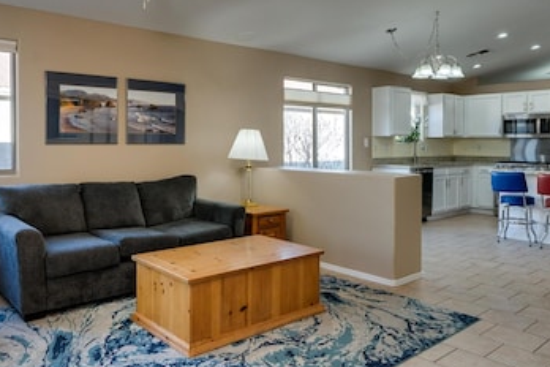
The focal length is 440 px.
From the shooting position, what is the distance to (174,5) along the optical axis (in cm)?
419

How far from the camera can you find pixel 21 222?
331cm

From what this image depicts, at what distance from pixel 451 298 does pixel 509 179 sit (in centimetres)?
276

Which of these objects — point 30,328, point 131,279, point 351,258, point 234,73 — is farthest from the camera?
point 234,73

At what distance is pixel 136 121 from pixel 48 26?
129 cm

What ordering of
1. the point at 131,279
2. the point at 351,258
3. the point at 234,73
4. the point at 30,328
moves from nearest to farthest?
the point at 30,328 → the point at 131,279 → the point at 351,258 → the point at 234,73

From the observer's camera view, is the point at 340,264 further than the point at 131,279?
Yes

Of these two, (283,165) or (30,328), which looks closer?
(30,328)

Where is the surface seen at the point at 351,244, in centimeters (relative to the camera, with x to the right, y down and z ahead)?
(72, 58, 458)

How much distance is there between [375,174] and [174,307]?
7.57 ft

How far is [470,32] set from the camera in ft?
21.3

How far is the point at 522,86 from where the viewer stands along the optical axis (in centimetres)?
856

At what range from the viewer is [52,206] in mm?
3717

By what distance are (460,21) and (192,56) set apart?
3.54 meters

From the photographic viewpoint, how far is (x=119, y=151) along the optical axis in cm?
451

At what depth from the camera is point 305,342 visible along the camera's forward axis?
3.08 meters

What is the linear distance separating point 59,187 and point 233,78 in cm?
263

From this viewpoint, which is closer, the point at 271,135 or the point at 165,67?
the point at 165,67

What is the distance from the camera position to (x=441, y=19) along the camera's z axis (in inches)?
228

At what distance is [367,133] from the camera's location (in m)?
7.68

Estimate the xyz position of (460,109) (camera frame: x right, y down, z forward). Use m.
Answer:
(3.53, -1.48, 9.07)

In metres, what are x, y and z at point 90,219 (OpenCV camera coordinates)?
(-1.73, 0.33, 3.96)

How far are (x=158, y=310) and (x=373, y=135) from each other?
5.64 m
